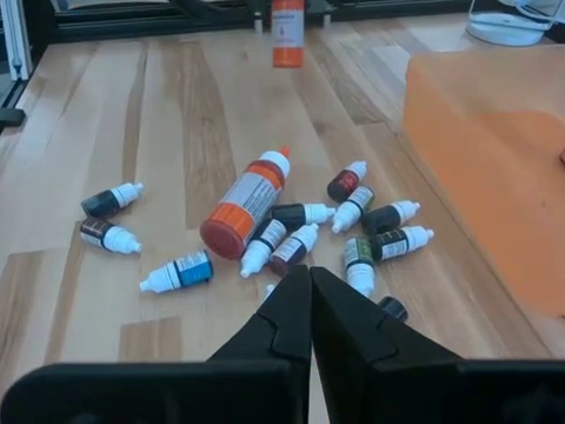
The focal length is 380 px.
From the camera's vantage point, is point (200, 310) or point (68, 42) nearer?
point (200, 310)

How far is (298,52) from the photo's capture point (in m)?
0.421

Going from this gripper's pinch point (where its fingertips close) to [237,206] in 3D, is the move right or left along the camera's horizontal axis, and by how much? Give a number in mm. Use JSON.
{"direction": "left", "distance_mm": 39}

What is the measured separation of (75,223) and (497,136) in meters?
0.403

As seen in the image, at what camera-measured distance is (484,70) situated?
388mm

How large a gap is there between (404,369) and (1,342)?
0.880ft

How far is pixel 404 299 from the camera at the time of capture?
0.257 m

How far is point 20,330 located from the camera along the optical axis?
23.5 cm

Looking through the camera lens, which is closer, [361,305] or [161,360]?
[361,305]

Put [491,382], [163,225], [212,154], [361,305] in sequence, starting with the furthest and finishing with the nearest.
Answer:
[212,154]
[163,225]
[361,305]
[491,382]

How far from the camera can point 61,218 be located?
30.3 cm

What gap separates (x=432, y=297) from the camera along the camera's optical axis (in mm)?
259

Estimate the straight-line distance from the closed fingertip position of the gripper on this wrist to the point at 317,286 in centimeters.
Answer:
1.9

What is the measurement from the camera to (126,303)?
0.820 feet

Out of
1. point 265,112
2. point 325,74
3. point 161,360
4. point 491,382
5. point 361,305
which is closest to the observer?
point 491,382

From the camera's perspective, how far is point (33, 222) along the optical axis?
0.983 ft

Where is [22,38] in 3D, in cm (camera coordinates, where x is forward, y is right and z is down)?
(47.5, -33.1, -22.2)

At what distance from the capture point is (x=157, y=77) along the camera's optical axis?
47.7 cm

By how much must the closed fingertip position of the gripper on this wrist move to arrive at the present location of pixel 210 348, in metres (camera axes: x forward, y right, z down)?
(0.121, -0.051, 0.064)

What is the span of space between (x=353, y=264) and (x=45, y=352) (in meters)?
0.199

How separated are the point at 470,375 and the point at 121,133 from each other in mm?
408

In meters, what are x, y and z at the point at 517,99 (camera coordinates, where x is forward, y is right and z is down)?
(0.421, 0.256, -0.122)

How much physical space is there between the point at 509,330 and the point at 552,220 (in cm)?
12.1

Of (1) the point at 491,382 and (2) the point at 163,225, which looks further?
(2) the point at 163,225

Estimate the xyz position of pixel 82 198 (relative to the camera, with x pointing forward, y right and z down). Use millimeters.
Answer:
(321, -170, -12)

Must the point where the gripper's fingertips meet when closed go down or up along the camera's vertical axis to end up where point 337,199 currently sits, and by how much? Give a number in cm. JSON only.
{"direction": "up", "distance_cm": 2.9}

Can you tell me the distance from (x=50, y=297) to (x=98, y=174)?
0.129 m
